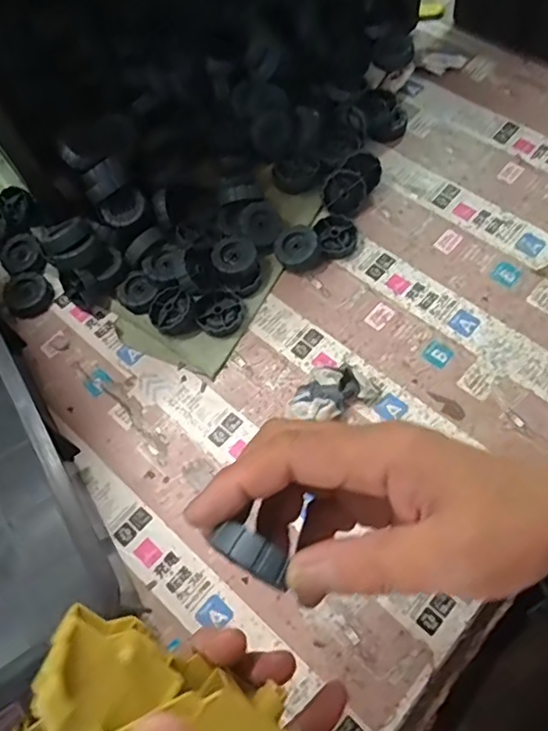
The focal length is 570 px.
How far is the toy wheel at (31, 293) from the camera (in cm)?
49.3
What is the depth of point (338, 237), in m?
0.487
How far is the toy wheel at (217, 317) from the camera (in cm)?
46.6
